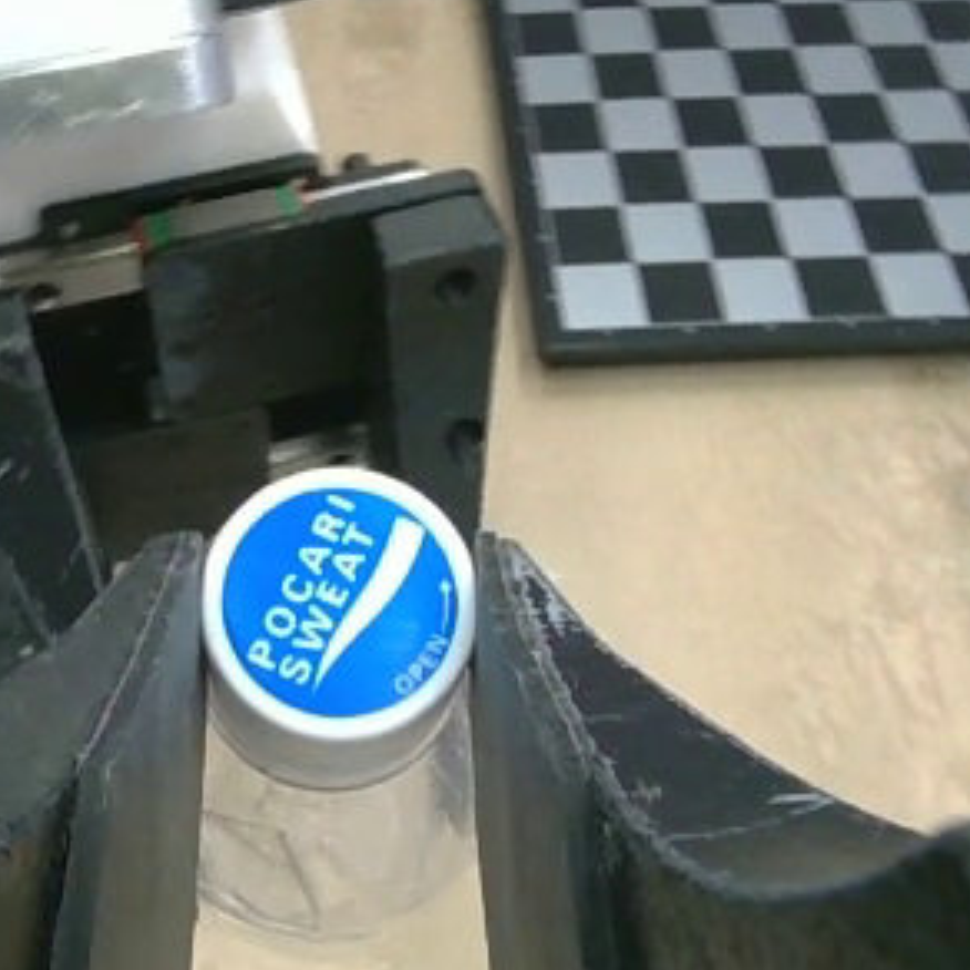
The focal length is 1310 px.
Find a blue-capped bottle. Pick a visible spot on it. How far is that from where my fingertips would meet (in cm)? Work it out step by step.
Where the fingertips would meet: pixel (342, 566), depth ≈ 14.9 cm
Blue-capped bottle: pixel (340, 579), depth ≈ 12.6 cm
Ahead = object depth − fingertip depth = 12.6 − 14.9 = -2.3 cm
Right of the fingertips ≈ 0.0 cm
Down from the fingertips ≈ -0.2 cm
Straight-line distance = √(ahead² + right² + down²) = √((-2.3)² + 0.0² + (-0.2)²) = 2.3 cm
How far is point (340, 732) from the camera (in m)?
0.116
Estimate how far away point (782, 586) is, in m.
0.518
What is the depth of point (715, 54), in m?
0.668
